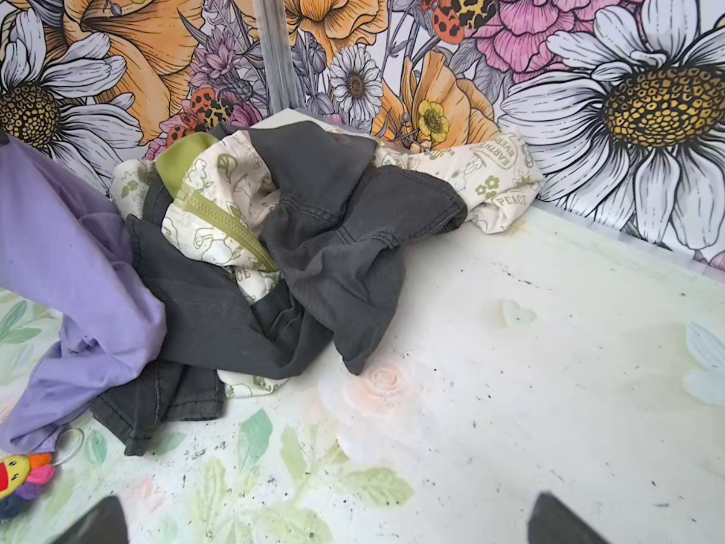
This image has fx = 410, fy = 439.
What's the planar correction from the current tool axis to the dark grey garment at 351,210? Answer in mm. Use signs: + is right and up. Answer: [33, -46]
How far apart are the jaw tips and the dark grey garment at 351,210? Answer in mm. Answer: 380
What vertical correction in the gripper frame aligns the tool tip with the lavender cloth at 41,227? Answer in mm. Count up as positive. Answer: -24
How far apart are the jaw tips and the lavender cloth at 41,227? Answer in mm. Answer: 350
